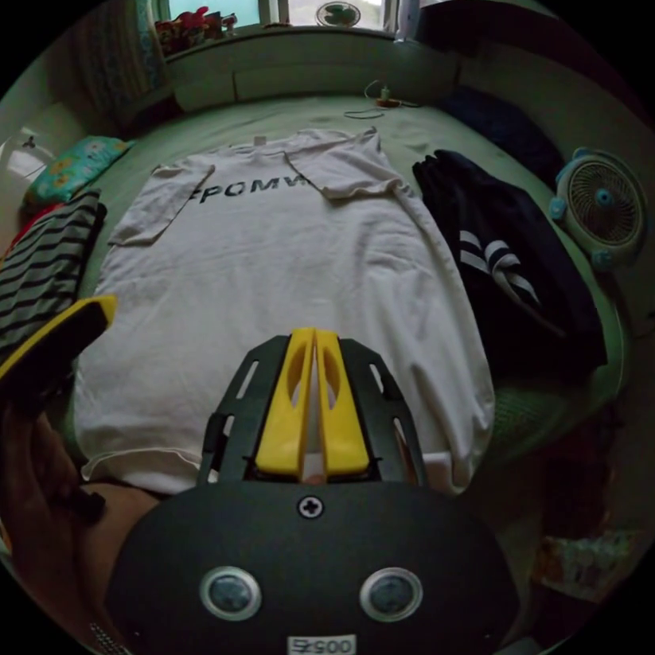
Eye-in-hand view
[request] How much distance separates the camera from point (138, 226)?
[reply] 0.357 meters
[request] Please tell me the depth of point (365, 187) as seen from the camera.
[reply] 0.373 meters
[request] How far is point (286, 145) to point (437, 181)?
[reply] 0.412 meters
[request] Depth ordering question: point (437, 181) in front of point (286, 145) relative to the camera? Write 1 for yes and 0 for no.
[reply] 1
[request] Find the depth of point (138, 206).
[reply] 0.374 meters
